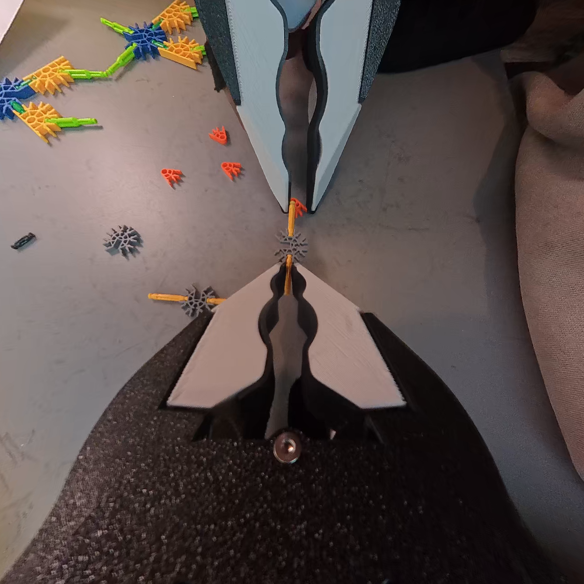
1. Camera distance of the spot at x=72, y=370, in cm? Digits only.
14.9
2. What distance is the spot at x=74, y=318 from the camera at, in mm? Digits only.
157
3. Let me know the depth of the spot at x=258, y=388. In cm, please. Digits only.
6.9
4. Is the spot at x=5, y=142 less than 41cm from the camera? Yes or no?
Yes.
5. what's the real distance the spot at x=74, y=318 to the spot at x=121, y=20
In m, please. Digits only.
0.280
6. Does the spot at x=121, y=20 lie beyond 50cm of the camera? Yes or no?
No.
